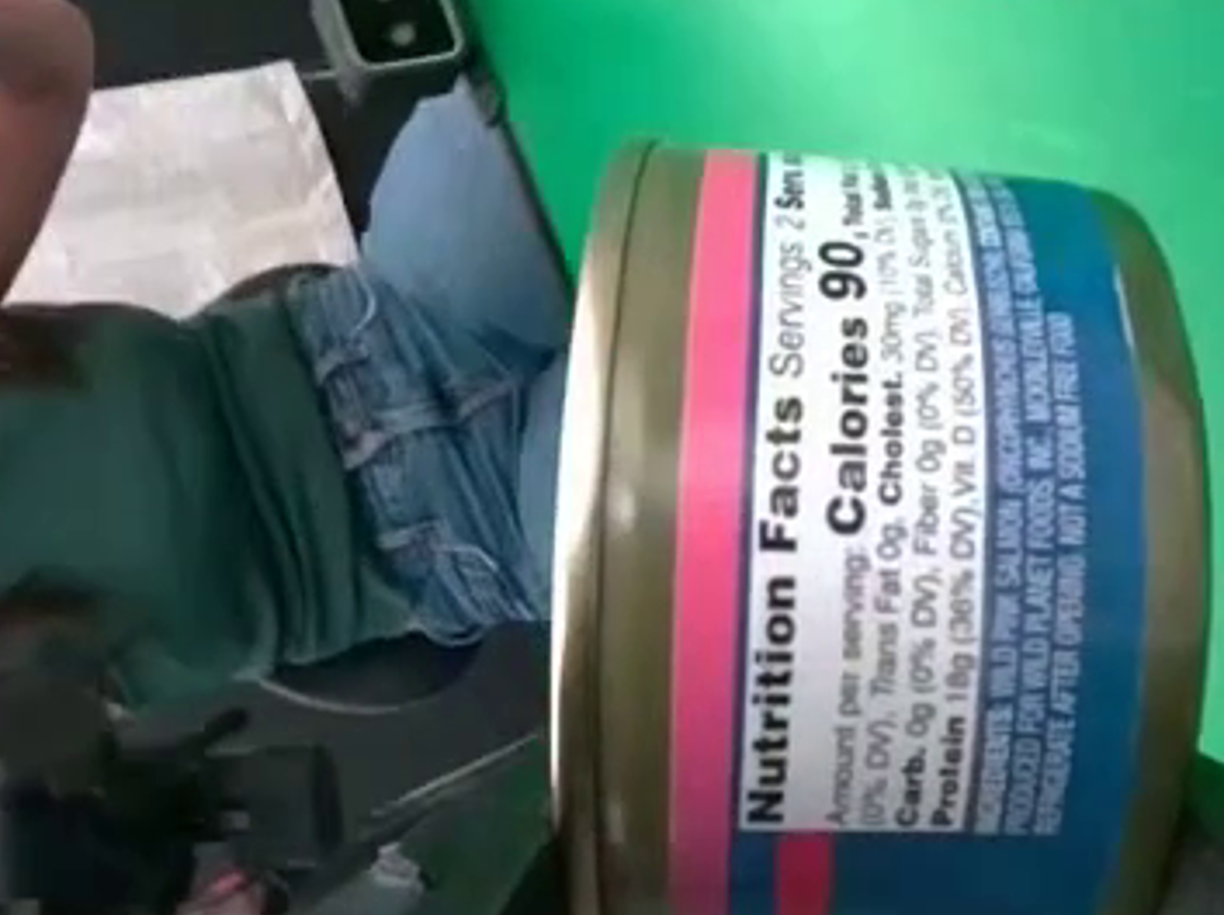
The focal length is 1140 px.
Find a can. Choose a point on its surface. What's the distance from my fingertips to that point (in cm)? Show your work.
Where the fingertips would meet: at (839, 768), depth ≈ 10.9 cm
Can: at (882, 511), depth ≈ 7.7 cm
Forward = object depth − fingertip depth = 7.7 − 10.9 = -3.2 cm
Right of the fingertips ≈ 0.0 cm
Down from the fingertips ≈ -2.3 cm
Total distance = √(forward² + right² + down²) = √((-3.2)² + 0.0² + (-2.3)²) = 3.9 cm
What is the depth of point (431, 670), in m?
0.940
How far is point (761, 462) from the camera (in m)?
0.078
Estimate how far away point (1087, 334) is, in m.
0.083
